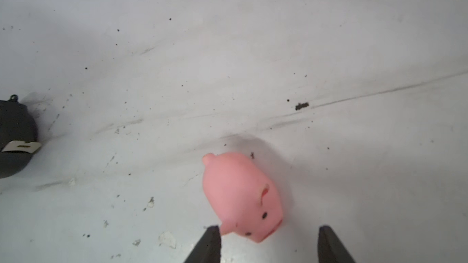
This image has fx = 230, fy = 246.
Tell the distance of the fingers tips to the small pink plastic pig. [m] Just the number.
0.023
